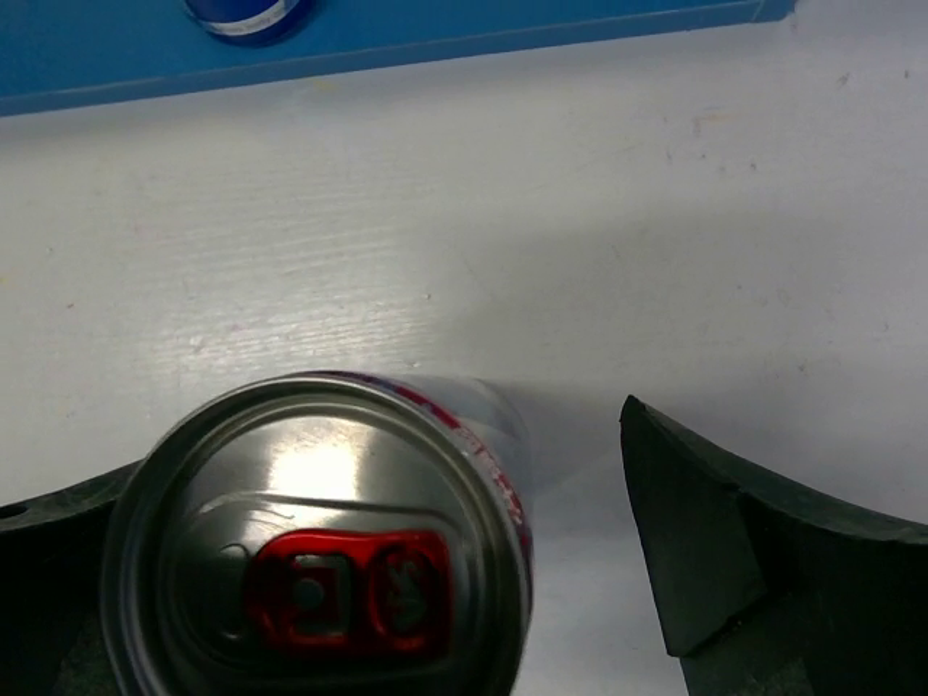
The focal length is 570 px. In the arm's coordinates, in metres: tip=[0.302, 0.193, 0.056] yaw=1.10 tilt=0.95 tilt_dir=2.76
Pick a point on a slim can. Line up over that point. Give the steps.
Slim can: pixel (324, 532)
Where the gripper would land: (455, 415)
Offset right in the image ≈ -0.001 m
Offset up in the image ≈ -0.009 m
Image right, in the arm's axes = (cos(yaw), sin(yaw)) = (cos(1.10), sin(1.10)) = (0.454, 0.891)
Image up, in the arm's axes = (-sin(yaw), cos(yaw)) = (-0.891, 0.454)
Move = offset right · image right + offset up · image up = -0.001 · (0.454, 0.891) + (-0.009) · (-0.891, 0.454) = (0.008, -0.005) m
New position = tip + move = (0.302, 0.193) + (0.008, -0.005) = (0.310, 0.188) m
Distance to move = √(0.008² + (-0.005)²) = 0.009 m
Already lined up (within 0.02 m)? 0.009 < 0.02, so yes
